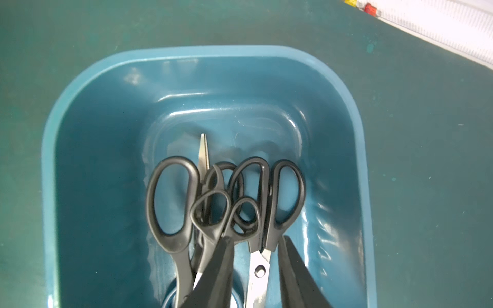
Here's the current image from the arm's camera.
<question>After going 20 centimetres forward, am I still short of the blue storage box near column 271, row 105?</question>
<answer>nope</answer>
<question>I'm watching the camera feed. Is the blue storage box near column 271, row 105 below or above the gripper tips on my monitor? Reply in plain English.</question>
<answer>The blue storage box near column 271, row 105 appears above the gripper tips in the image.</answer>
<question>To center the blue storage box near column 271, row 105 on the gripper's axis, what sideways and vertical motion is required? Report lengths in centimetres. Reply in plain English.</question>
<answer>Aligning the claw with the blue storage box near column 271, row 105 in the gripper's own frame takes 1.6 centimetres right and 5.4 centimetres up.</answer>
